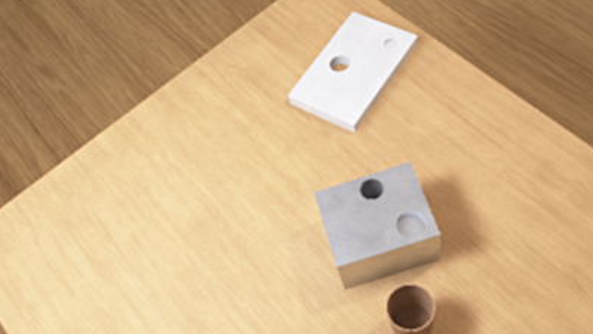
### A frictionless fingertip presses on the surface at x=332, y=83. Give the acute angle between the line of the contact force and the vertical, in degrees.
Approx. 0 degrees.

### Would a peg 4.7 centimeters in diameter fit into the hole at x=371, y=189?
No.

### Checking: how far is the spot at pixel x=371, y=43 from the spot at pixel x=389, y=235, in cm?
Approx. 33.9 centimeters.

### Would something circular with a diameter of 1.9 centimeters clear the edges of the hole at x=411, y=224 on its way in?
Yes.

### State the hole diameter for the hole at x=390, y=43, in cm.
Approx. 2.1 centimeters.

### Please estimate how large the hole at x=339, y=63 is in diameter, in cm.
Approx. 3.1 centimeters.

